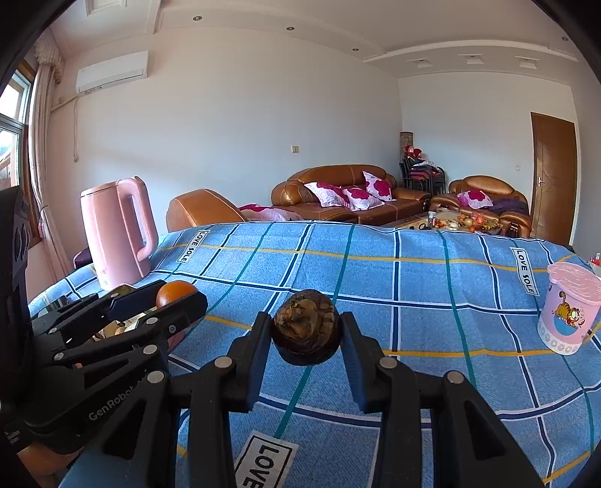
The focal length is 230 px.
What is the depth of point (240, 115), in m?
2.10
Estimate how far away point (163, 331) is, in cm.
10.5
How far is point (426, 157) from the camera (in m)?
3.49
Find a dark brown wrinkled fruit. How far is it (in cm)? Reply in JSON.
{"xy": [307, 330], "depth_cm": 10.4}
